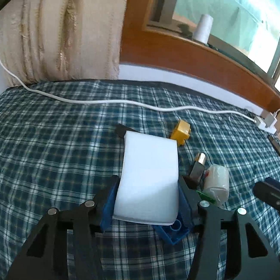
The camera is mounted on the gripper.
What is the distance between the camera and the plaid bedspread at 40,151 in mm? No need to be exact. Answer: 162
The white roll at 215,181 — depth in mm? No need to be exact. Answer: 137
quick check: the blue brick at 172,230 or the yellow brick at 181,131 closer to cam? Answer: blue brick
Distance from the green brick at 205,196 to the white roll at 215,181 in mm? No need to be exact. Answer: 23
